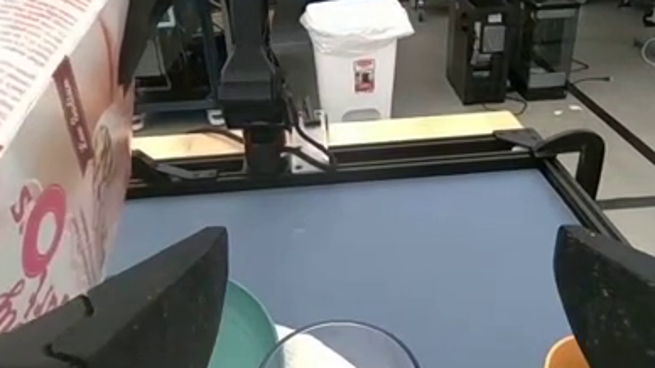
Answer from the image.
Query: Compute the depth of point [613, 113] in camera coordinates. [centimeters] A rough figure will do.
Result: 276 cm
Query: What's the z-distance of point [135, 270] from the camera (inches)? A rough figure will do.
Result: 3 in
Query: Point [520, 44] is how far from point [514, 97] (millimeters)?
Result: 294 mm
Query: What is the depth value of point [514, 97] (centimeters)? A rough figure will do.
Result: 304 cm
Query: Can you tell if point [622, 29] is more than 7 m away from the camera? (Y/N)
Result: N
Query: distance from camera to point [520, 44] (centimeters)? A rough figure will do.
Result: 294 cm
